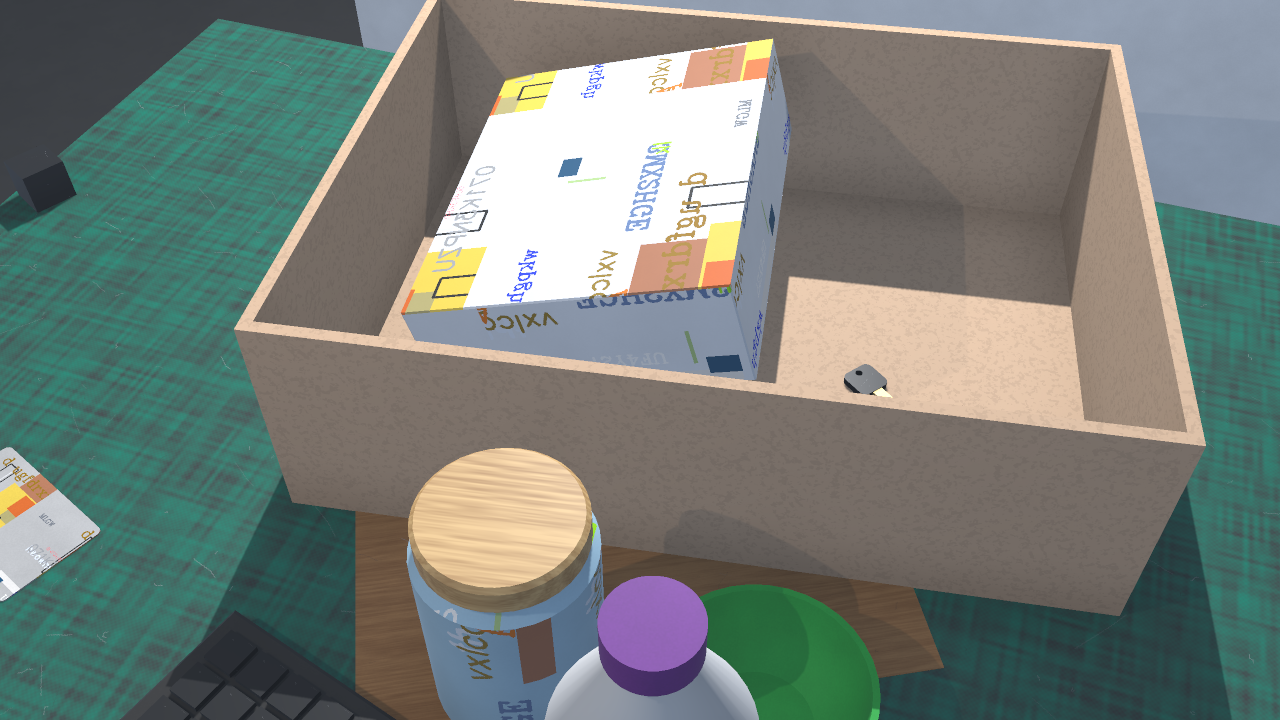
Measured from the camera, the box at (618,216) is 59 cm away.
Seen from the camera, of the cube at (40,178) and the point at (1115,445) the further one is the cube at (40,178).
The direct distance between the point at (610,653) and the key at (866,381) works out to 36 cm.
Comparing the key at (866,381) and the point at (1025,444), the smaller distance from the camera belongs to the point at (1025,444).
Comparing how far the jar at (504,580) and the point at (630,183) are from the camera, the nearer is the jar at (504,580).
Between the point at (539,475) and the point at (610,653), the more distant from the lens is the point at (539,475).
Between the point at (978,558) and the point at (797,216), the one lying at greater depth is the point at (797,216).
